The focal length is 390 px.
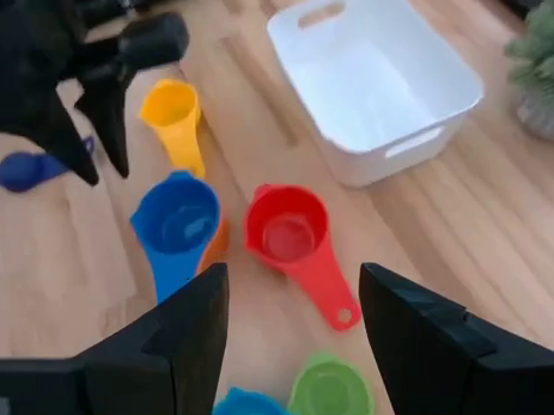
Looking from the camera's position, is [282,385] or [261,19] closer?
[282,385]

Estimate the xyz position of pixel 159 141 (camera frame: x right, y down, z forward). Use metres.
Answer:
(-0.138, -0.077, 0.451)

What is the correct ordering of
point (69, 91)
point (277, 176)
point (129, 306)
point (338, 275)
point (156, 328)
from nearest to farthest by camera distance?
point (156, 328) → point (338, 275) → point (129, 306) → point (277, 176) → point (69, 91)

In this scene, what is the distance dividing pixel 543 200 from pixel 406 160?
13.4 cm

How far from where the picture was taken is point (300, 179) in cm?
40.9

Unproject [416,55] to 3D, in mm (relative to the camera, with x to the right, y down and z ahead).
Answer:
(146, -159, 410)

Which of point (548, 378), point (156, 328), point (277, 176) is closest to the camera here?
point (548, 378)

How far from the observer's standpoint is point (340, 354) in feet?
1.09

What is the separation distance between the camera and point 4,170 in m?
0.43

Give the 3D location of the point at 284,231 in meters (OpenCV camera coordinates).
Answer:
(0.007, 0.024, 0.383)

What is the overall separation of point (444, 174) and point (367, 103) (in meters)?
0.12

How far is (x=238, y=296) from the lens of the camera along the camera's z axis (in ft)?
1.19

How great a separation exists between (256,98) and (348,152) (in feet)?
0.58

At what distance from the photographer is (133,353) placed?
58 mm

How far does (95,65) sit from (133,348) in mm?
221

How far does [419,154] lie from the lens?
14.90 inches

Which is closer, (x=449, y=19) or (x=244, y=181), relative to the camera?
(x=244, y=181)

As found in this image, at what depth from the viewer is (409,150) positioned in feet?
1.17

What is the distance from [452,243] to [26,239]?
442mm

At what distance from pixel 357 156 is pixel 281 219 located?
0.10 metres

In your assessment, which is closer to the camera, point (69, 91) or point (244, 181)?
point (244, 181)

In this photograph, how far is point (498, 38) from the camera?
463mm

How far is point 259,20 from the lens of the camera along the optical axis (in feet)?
1.71
